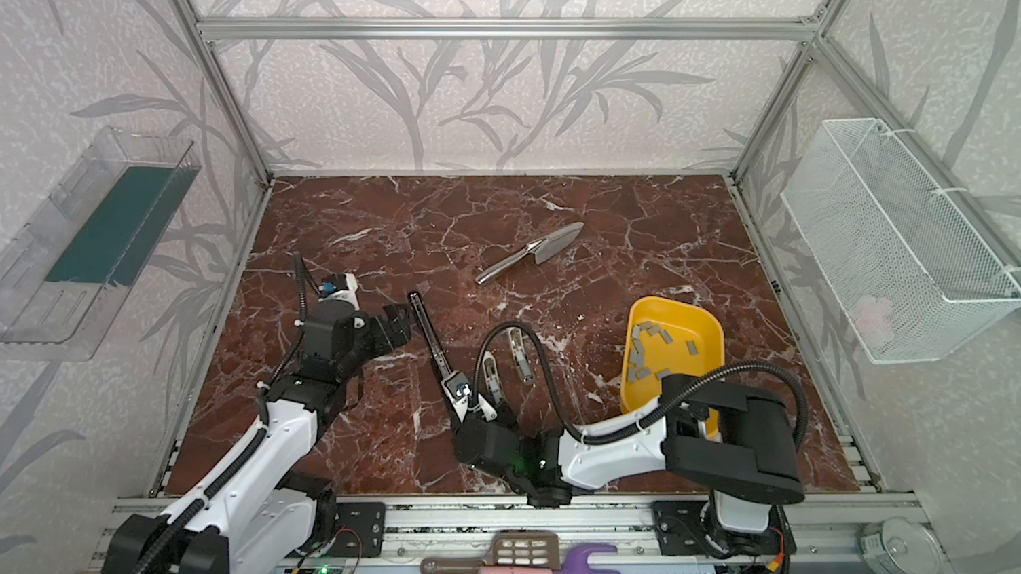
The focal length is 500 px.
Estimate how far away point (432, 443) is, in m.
0.840
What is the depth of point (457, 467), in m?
0.813
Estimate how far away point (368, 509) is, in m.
0.773
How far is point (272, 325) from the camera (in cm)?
97.8
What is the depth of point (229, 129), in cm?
112.1
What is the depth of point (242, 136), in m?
1.136
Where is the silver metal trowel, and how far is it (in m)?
(544, 247), 1.081 m
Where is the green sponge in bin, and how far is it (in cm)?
(125, 235), 64.6 cm
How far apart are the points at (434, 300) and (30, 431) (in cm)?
62.0
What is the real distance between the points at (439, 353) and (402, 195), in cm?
43.0
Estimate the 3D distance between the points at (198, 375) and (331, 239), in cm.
36.5
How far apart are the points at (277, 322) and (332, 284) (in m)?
0.292
